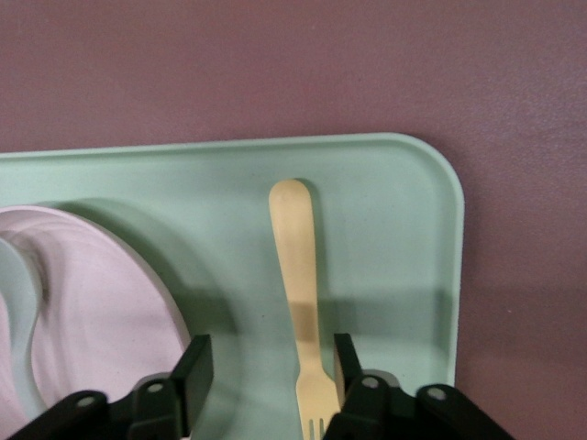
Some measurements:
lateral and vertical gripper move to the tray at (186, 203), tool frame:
Left by 0.051 metres and up by 0.065 metres.
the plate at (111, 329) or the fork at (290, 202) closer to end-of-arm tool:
The fork.
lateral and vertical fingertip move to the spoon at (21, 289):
Left by 0.167 metres and up by 0.008 metres.
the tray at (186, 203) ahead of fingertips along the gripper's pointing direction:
0.048 metres.
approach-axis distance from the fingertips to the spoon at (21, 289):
0.068 metres.
